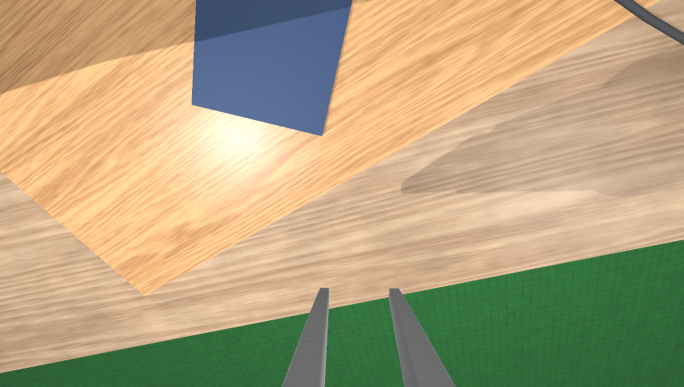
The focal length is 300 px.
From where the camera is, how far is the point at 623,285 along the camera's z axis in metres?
1.37

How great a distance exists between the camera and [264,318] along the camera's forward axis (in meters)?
0.35

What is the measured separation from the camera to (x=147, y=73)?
23.9cm

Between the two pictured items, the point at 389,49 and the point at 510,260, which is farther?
the point at 510,260

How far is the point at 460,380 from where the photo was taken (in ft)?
5.35

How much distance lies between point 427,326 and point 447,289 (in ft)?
0.77

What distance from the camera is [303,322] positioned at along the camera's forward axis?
4.719 feet

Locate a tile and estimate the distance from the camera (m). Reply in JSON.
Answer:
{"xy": [269, 59], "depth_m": 0.232}

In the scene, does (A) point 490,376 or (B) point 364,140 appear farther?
(A) point 490,376

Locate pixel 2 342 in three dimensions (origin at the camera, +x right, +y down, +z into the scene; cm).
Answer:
(-40.6, 17.8, 35.7)

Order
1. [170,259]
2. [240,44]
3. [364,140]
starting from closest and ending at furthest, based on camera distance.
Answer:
[240,44]
[364,140]
[170,259]

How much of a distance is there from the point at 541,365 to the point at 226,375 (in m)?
1.67

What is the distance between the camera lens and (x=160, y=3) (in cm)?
22.0

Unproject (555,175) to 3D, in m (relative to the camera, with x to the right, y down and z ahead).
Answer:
(0.200, -0.017, 0.280)

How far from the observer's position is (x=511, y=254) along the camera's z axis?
0.32 metres

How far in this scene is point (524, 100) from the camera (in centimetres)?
25.2

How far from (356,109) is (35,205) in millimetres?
316

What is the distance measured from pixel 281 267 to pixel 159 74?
0.681 feet
